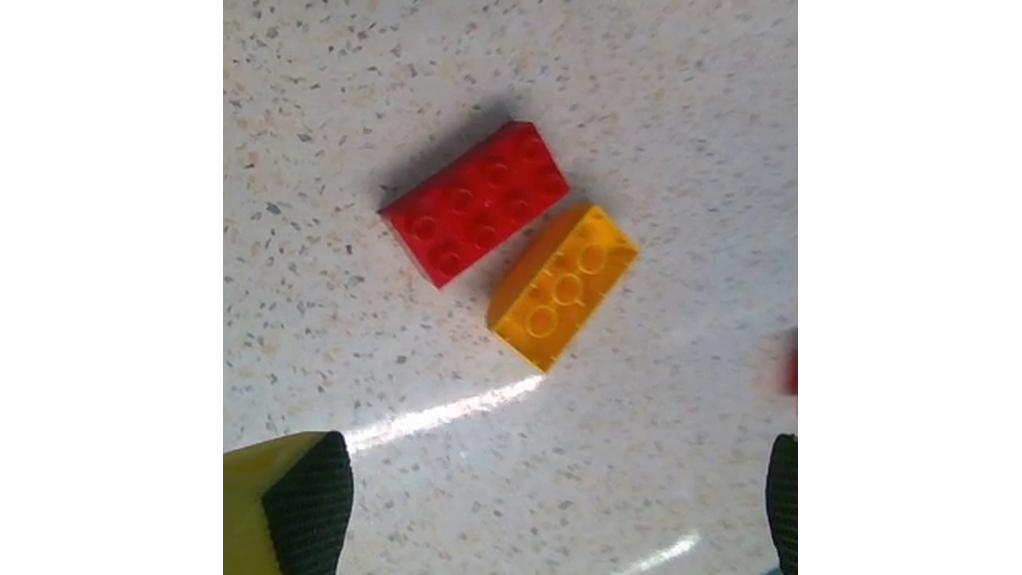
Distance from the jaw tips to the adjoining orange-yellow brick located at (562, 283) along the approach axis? About 150 millimetres, forward only.
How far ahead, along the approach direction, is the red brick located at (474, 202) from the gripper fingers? Approx. 140 millimetres.
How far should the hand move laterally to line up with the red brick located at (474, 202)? Best guess: 31 millimetres to the left.
